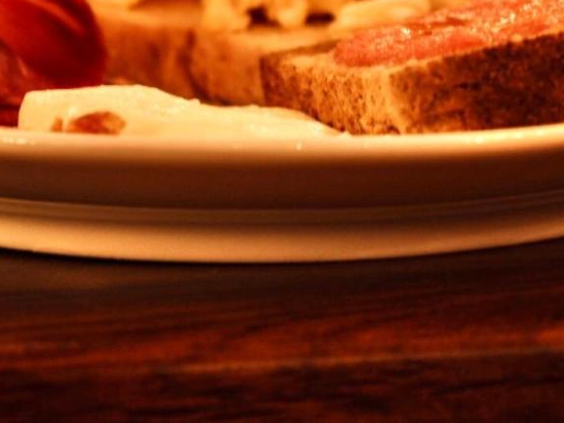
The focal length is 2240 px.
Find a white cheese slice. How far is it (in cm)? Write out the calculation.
Position in the image: (155, 115)
Opposite edges: (23, 105), (337, 133)
Span in pixels = sqrt((337 - 23)^2 + (133 - 105)^2) = 315 px
Physical span ≈ 5.3 cm
Depth = focal length * physical span / span in pixels = 2240 * 5.3 / 315 = 37.7 cm
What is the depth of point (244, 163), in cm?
35.6
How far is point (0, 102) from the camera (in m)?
0.42
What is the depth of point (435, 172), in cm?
36.1
